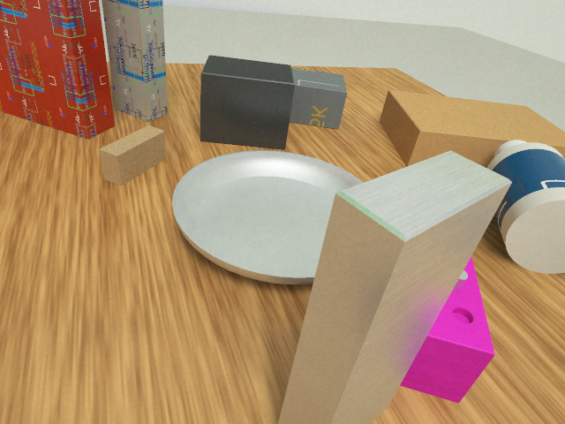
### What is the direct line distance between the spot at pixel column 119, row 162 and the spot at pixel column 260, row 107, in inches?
5

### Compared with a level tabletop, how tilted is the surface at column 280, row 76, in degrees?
0

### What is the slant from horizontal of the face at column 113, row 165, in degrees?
90

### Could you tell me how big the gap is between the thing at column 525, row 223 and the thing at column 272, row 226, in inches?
3

